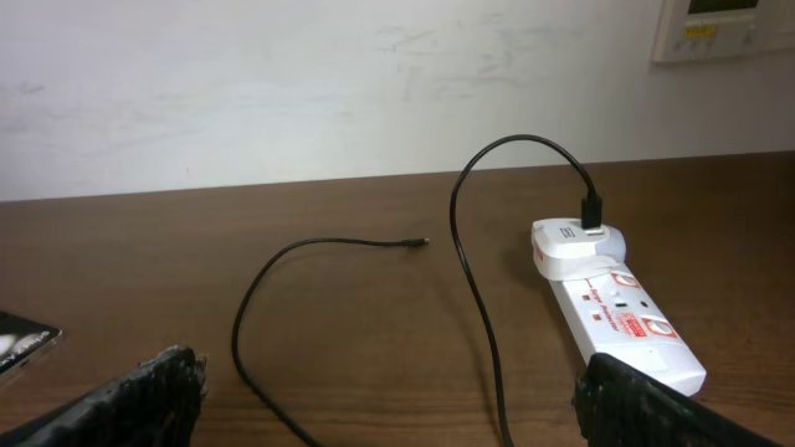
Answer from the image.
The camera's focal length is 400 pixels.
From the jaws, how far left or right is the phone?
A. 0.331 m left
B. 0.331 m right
A.
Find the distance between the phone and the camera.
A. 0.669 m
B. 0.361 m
B.
